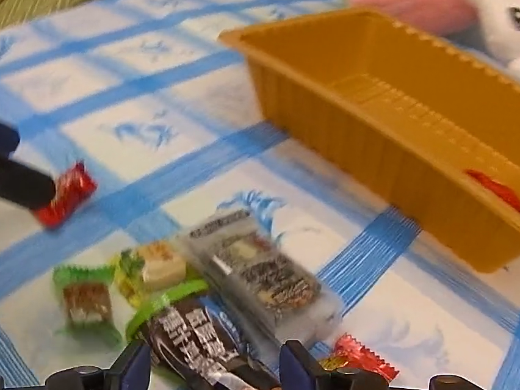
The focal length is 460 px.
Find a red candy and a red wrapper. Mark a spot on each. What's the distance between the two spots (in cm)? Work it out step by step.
Red candy: at (74, 186), depth ~ 24.5 cm
Red wrapper: at (348, 348), depth ~ 19.2 cm
Difference across the image ~ 15.8 cm
Depth difference = 24.5 - 19.2 = 5.3 cm
Total distance = sqrt(difference across the image**2 + depth difference**2) = sqrt(15.8**2 + 5.3**2) = 16.7 cm
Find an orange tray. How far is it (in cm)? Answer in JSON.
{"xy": [396, 106], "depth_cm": 38.6}
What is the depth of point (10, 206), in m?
0.251
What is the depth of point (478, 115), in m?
0.352
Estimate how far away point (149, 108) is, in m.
0.343
